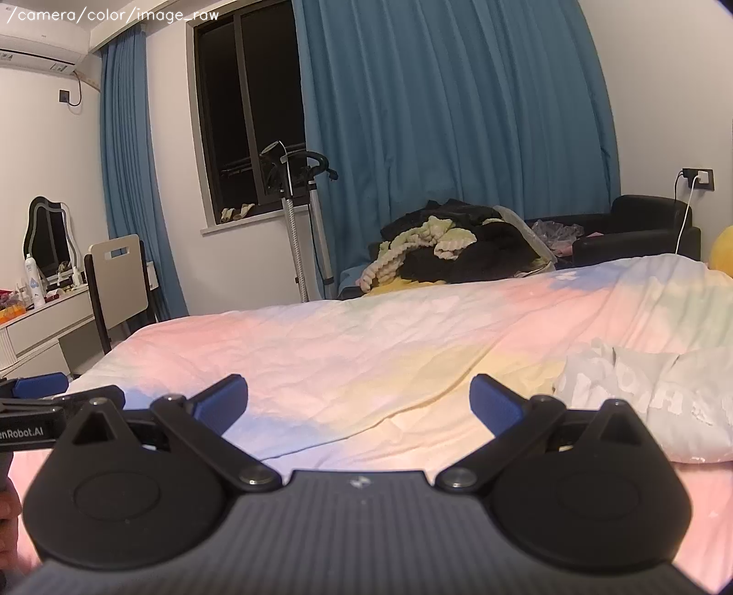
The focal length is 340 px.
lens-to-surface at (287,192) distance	1.36 m
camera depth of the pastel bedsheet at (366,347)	0.55 m
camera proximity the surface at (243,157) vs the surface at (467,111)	the surface at (467,111)
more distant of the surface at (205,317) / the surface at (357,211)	the surface at (357,211)
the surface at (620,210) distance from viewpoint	1.35 m
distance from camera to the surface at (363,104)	1.48 m
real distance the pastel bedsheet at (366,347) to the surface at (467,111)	1.44 m
